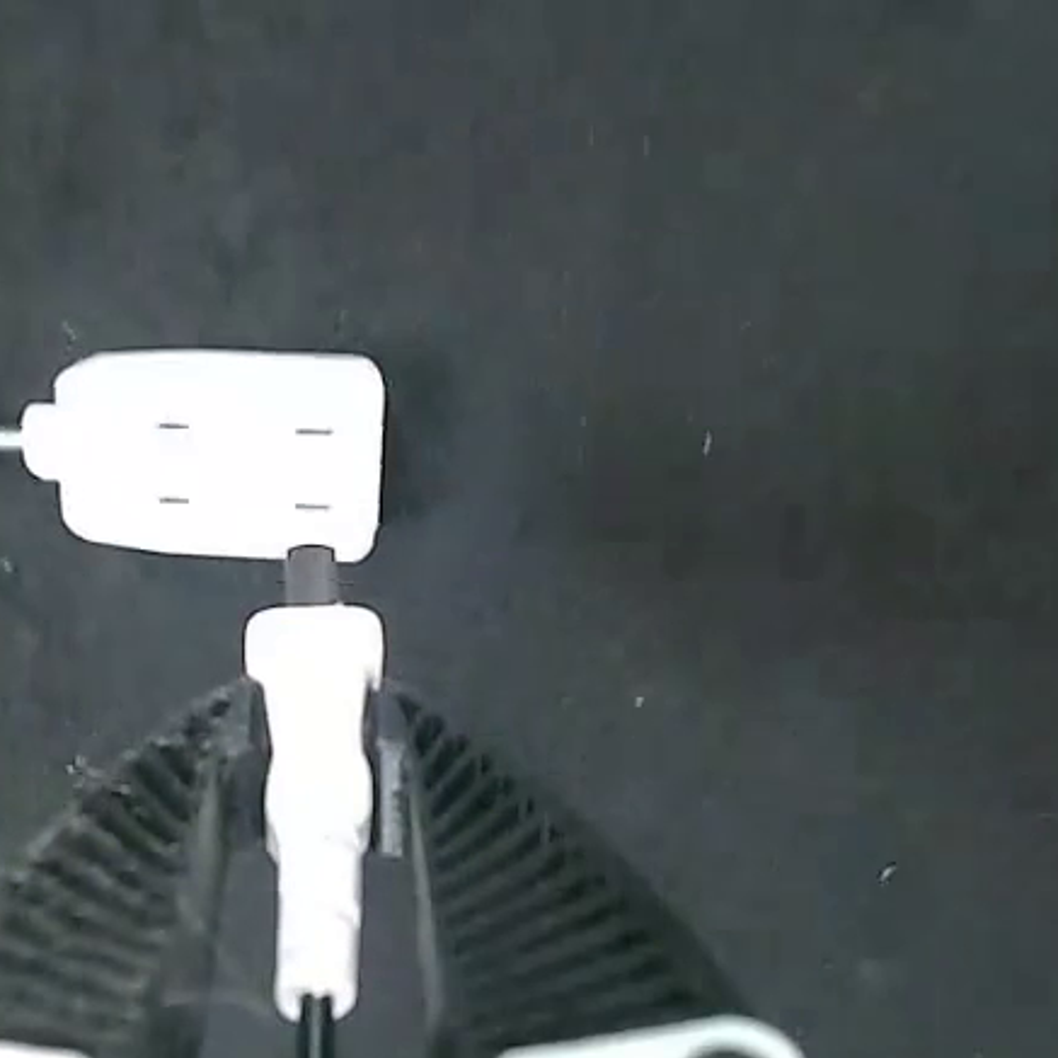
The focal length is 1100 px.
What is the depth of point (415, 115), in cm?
17.7
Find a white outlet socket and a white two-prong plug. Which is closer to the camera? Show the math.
White outlet socket: pixel (223, 449), depth ≈ 17.0 cm
White two-prong plug: pixel (315, 812), depth ≈ 12.0 cm
Comparison: 12.0 < 17.0
Closer: white two-prong plug
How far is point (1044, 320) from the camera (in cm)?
18.9
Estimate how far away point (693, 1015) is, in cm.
8.2
